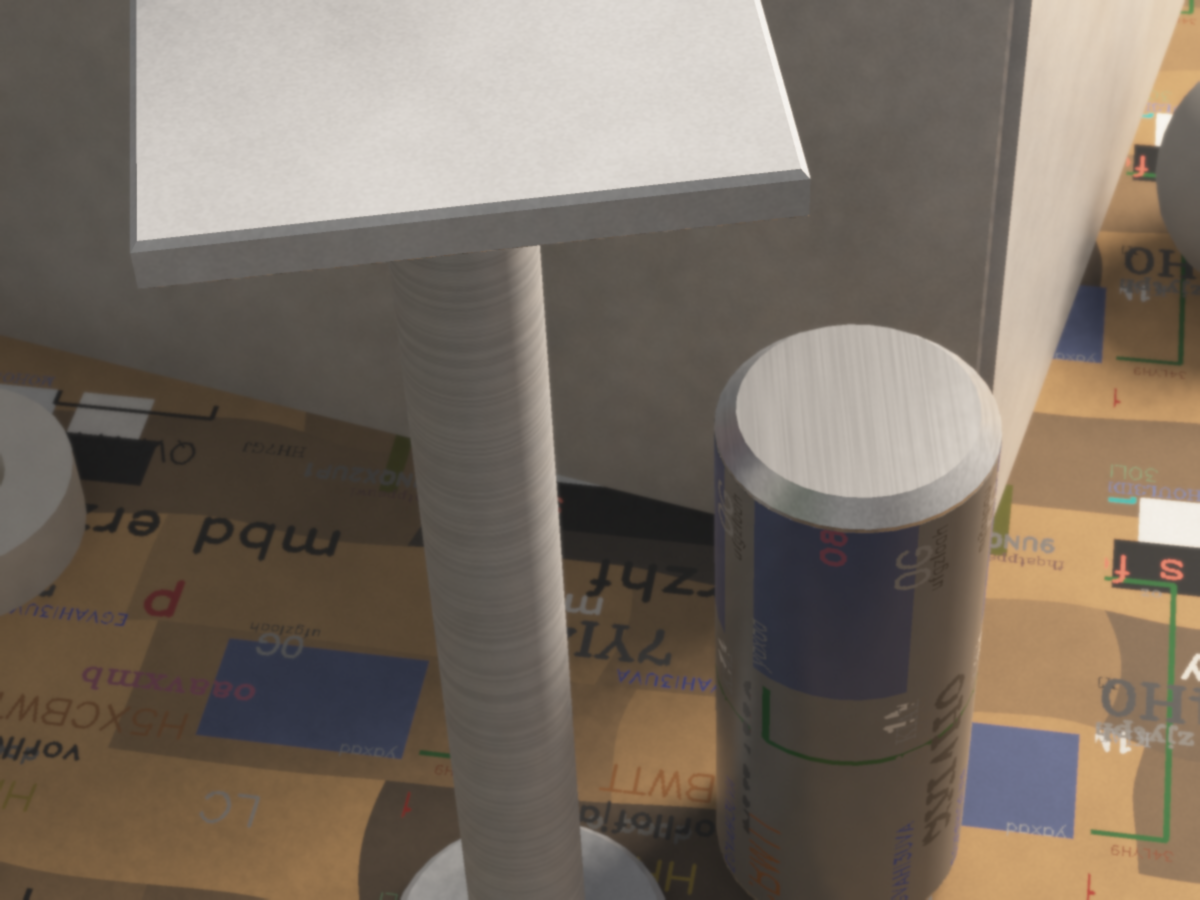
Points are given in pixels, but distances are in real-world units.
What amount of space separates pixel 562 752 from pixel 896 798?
0.073 metres

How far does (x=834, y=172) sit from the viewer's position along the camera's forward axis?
1.828ft

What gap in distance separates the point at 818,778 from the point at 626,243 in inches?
5.45

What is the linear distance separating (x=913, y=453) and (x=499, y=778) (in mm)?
100

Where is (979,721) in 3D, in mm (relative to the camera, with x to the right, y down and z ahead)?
(87, 62, 600)

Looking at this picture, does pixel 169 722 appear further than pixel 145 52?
Yes

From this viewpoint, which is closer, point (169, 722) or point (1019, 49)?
point (1019, 49)

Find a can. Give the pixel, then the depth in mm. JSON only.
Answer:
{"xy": [849, 610], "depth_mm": 484}

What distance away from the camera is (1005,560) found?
0.634m

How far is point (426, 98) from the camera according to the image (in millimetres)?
344

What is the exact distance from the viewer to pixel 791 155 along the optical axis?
33.3 cm

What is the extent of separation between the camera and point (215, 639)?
24.64 inches

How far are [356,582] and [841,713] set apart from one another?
16.9 centimetres

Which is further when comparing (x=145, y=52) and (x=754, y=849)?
(x=754, y=849)

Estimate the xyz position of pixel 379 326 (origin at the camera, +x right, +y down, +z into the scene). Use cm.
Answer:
(-5.4, -3.0, 64.5)

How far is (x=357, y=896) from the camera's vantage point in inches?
22.57

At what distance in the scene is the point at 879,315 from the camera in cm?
58.1

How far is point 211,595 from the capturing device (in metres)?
0.636
